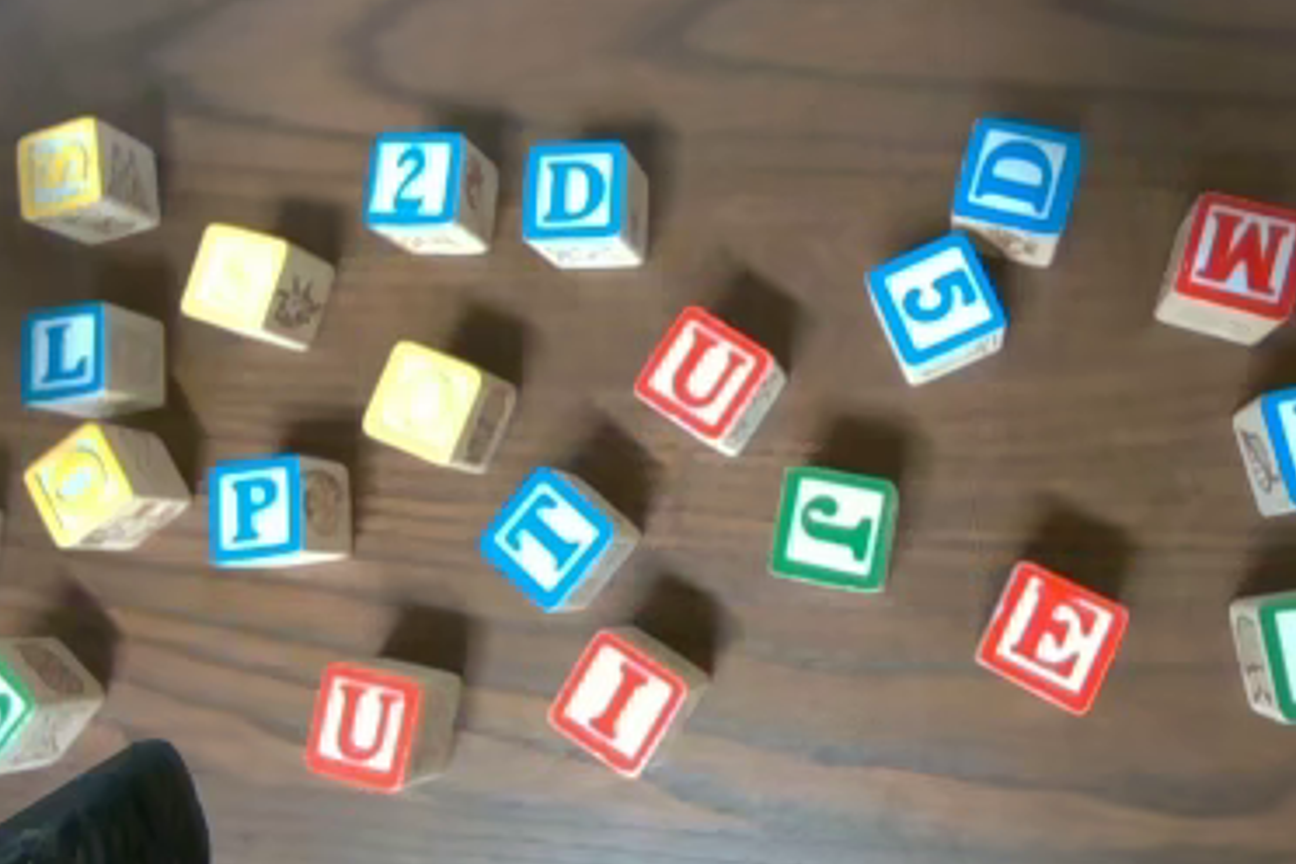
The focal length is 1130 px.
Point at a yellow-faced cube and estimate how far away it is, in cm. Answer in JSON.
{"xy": [263, 280], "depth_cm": 35.0}
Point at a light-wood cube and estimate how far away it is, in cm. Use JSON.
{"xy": [85, 165], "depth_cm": 37.0}
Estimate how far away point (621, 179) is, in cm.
33.4
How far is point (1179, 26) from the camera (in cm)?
34.2
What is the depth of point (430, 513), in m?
0.358
